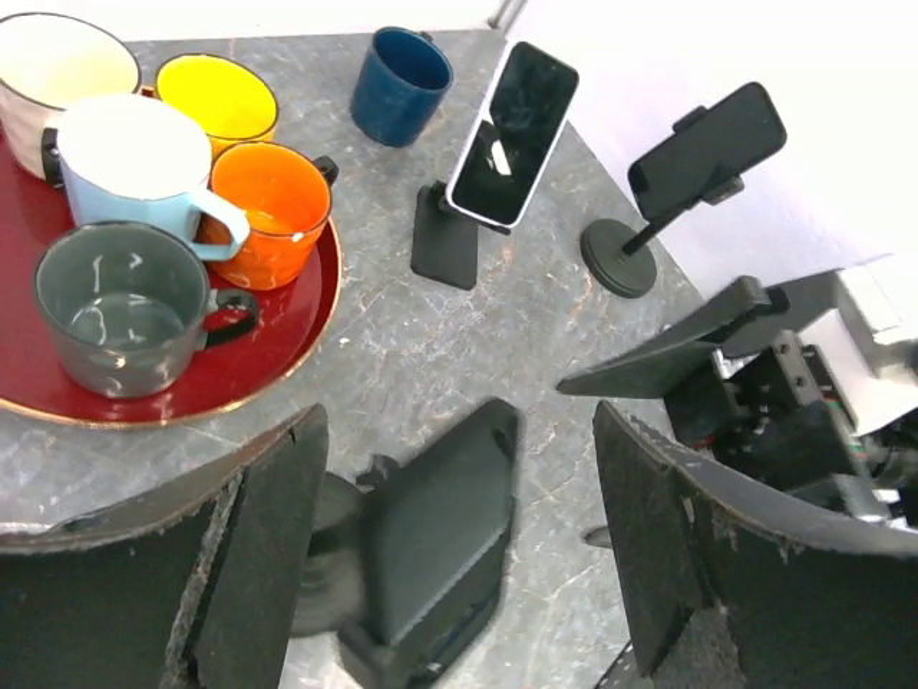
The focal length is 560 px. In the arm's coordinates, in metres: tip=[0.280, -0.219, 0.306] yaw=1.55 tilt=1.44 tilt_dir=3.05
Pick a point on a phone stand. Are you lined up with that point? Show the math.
Phone stand: pixel (445, 247)
Where the gripper would land if it went straight down: (270, 579)
Gap right in the image ≈ 0.118 m
Gap up in the image ≈ 0.326 m
Image right, in the arm's axes = (cos(yaw), sin(yaw)) = (cos(1.55), sin(1.55)) = (0.021, 1.000)
Image up, in the arm's axes = (-sin(yaw), cos(yaw)) = (-1.000, 0.021)
Move = gap right × image right + gap up × image up = 0.118 × (0.021, 1.000) + 0.326 × (-1.000, 0.021) = (-0.324, 0.125) m
Goal = tip + move = (0.280, -0.219) + (-0.324, 0.125) = (-0.044, -0.094) m
Distance to move = √((-0.324)² + 0.125²) = 0.347 m
Lined up (within 0.02 m)? 0.347 ≥ 0.02, so no
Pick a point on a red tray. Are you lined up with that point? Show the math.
Red tray: pixel (224, 376)
Where the gripper would land if it went straight down: (270, 579)
Gap right in the image ≈ -0.058 m
Gap up in the image ≈ 0.137 m
Image right, in the arm's axes = (cos(yaw), sin(yaw)) = (cos(1.55), sin(1.55)) = (0.021, 1.000)
Image up, in the arm's axes = (-sin(yaw), cos(yaw)) = (-1.000, 0.021)
Move = gap right × image right + gap up × image up = -0.058 × (0.021, 1.000) + 0.137 × (-1.000, 0.021) = (-0.138, -0.055) m
Goal = tip + move = (0.280, -0.219) + (-0.138, -0.055) = (0.142, -0.274) m
Distance to move = √((-0.138)² + (-0.055)²) = 0.149 m
Lined up (within 0.02 m)? 0.149 ≥ 0.02, so no
